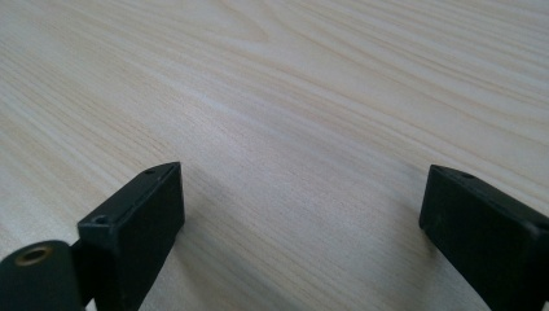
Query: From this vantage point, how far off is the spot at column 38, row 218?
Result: 11.0 centimeters
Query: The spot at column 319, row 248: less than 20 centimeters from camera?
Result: yes
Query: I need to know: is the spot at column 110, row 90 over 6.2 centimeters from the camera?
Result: yes
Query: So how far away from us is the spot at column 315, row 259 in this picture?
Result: 10.2 centimeters
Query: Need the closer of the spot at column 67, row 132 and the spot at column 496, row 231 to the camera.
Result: the spot at column 496, row 231
